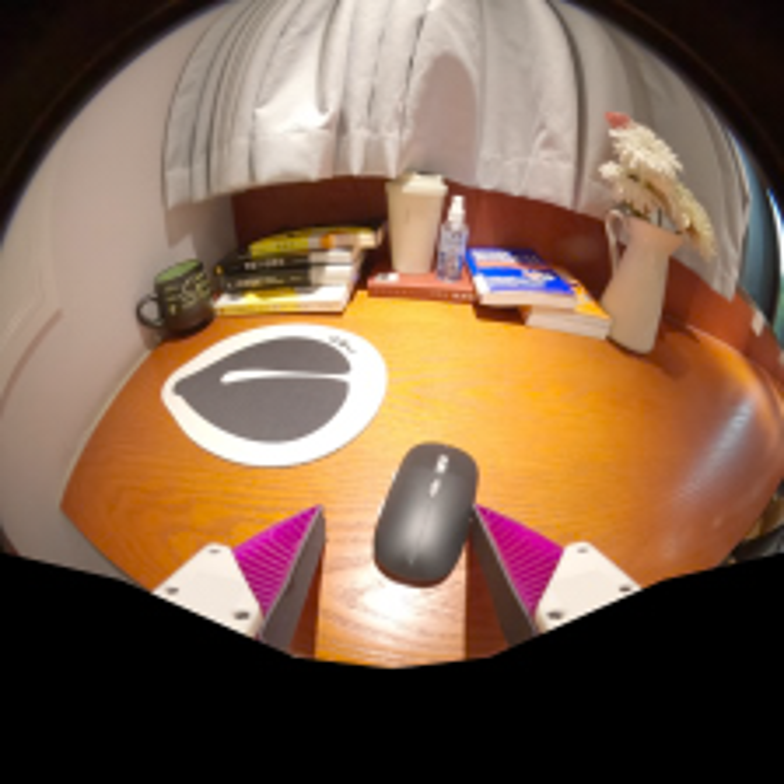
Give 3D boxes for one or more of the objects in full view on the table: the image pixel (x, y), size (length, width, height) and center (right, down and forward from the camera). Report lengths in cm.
- black computer mouse: [425, 516], [8.3, 5.4, 4.7], [2.1, 8.1, 18.2] cm

